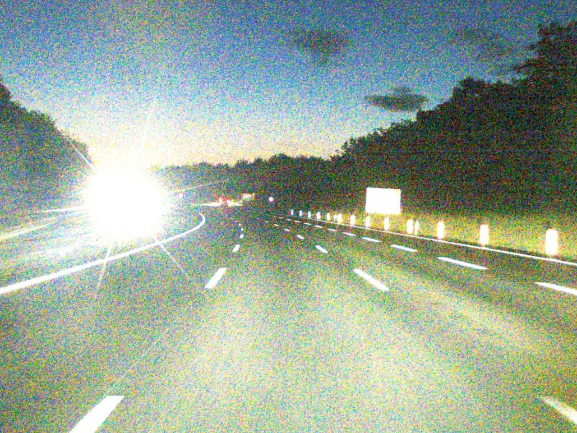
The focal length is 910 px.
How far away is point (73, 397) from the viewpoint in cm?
763

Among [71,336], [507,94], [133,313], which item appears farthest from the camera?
[507,94]

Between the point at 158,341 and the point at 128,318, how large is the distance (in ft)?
8.06

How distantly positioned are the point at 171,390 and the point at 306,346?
9.56 feet

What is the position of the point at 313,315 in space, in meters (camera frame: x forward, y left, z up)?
(13.95, -0.39, -1.45)

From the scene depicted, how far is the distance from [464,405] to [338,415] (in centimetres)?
113

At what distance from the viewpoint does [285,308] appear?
48.9ft

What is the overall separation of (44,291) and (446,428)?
490 inches

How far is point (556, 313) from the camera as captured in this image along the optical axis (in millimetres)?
14235

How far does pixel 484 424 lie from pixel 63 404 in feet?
11.0

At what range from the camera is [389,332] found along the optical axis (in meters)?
11.9

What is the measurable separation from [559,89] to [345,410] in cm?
5618

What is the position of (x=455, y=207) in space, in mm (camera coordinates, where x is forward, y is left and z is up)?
(71673, -13289, 690)

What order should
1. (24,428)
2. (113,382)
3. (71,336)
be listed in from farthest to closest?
(71,336) > (113,382) > (24,428)

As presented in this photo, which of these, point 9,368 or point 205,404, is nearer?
point 205,404

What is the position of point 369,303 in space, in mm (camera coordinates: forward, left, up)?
(15812, -1425, -1447)

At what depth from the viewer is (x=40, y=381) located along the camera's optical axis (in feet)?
27.5

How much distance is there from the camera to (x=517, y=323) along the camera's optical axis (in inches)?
511

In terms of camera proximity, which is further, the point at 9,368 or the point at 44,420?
the point at 9,368

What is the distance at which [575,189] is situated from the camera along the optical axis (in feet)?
146

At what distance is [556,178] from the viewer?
161 ft

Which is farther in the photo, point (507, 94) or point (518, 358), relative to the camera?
point (507, 94)

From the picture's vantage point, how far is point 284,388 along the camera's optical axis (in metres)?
8.12
